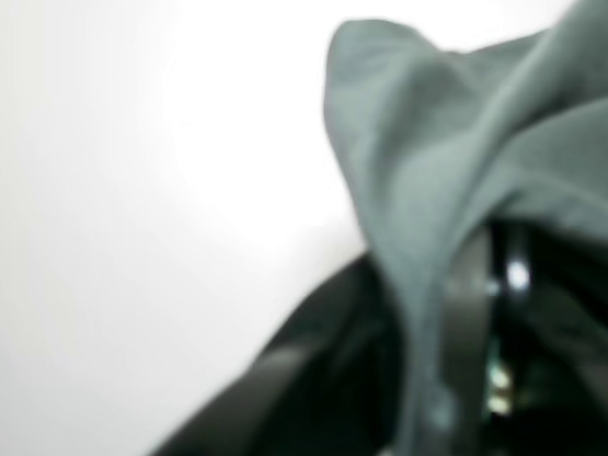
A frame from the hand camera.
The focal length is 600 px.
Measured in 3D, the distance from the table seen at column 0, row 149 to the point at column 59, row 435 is 9.5 cm.
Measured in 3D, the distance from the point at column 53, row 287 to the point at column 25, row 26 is 8.8 cm.
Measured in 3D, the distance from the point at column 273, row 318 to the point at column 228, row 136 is 6.3 cm.
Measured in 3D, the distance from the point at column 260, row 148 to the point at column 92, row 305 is 7.4 cm.
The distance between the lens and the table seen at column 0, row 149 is 22.3 cm.
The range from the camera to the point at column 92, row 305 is 21.0 cm.
